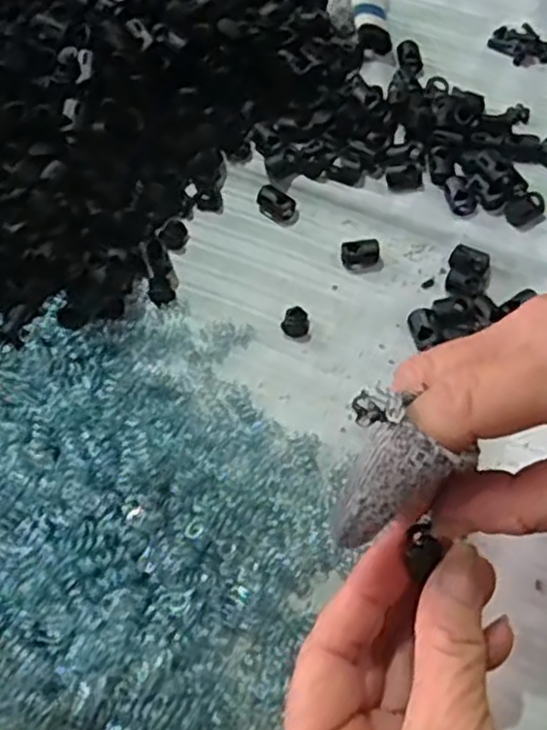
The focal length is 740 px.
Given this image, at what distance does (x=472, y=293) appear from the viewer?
35.4cm

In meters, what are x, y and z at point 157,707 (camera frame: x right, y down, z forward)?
(-0.038, 0.117, 0.280)

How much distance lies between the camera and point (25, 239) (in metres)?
0.342

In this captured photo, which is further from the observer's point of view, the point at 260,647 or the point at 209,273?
the point at 209,273

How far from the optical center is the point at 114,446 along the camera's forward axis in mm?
316

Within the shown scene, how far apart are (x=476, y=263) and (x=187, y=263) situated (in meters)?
0.147

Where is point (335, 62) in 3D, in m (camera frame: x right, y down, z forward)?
(0.037, -0.179, 0.415)

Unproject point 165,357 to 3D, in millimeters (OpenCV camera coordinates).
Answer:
(-48, -6, 354)

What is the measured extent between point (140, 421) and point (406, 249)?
0.158m

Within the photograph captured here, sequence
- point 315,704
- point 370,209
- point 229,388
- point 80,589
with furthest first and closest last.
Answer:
point 370,209 → point 229,388 → point 80,589 → point 315,704

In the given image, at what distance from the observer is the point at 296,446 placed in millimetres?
332

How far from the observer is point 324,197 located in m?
0.389

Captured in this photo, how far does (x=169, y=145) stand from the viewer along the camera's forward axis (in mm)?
394

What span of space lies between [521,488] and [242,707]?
142mm

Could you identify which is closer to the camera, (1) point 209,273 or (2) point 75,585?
(2) point 75,585

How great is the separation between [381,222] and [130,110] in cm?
14.2

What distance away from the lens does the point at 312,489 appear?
0.323 meters

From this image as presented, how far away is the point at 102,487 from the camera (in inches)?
11.98

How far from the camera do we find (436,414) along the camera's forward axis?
198mm

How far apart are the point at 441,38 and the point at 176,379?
0.269m

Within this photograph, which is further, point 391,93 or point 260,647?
point 391,93

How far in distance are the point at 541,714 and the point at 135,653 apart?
150 mm

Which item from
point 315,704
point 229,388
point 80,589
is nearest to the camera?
point 315,704
